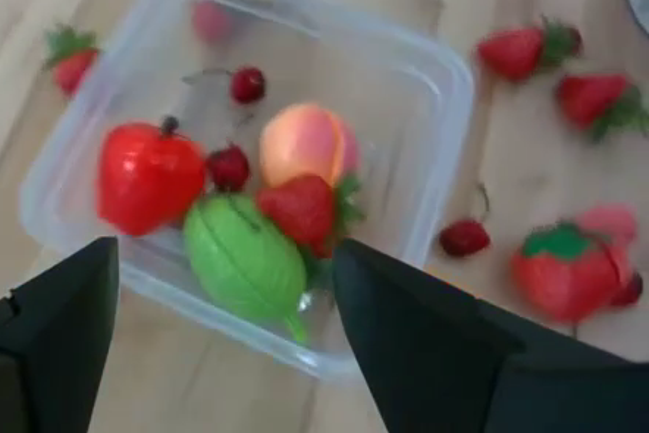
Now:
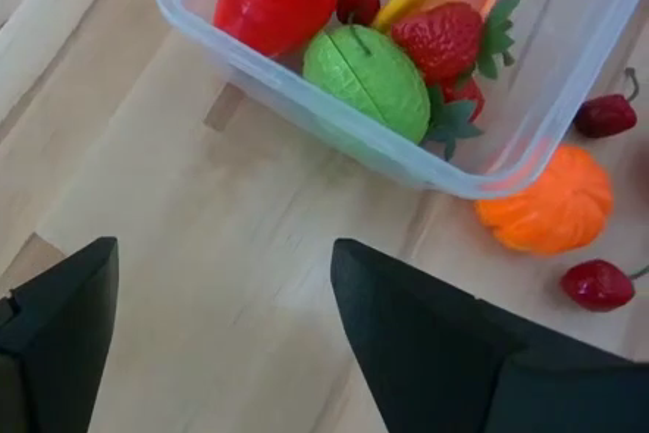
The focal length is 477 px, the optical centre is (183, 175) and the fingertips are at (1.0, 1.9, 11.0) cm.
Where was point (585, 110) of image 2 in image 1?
[446, 236]
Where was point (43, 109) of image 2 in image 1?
out of view
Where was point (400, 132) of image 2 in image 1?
[272, 326]
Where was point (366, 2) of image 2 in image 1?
[234, 170]
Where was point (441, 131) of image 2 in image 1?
[320, 280]
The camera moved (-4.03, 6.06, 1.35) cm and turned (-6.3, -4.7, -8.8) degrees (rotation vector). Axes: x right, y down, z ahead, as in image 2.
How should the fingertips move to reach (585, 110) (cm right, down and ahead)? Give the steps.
Same point in image 1: (446, 236)
Lens distortion: small
Without the rotation = (446, 236) rotated by (6.3, 4.7, 8.8) degrees = (486, 229)
Disparity in y = 229 - 110 = 119 px
Pixels from centre = 229 - 175 = 54 px
Depth = (focal length * move down - pixels from centre * move ahead) / disparity = (477 * 6.06 - 54 * 1.35) / 119 = (2890.62 - 72.9) / 119 = 2817.72 / 119 = 23.7 cm
Right of the camera: about 20.3 cm
Down from the camera: about -3.3 cm
Offset = (right, down, depth) - fingertips = (20.3, -3.3, 23.7) - (1.0, 1.9, 11.0) = (19.3, -5.2, 12.7) cm
Between the fingers? no
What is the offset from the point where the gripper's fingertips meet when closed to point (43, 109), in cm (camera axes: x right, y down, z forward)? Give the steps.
Same point in image 1: out of view, so can't triangulate
Depth: about 26.6 cm
Right of the camera = (x - centre x) * depth / focal length = (43 - 183) * 26.6 / 477 = -7.8 cm
Down from the camera = (y - centre y) * depth / focal length = (109 - 175) * 26.6 / 477 = -3.7 cm
Offset = (right, down, depth) - fingertips = (-7.8, -3.7, 26.6) - (1.0, 1.9, 11.0) = (-8.8, -5.6, 15.6) cm
Between the fingers? no
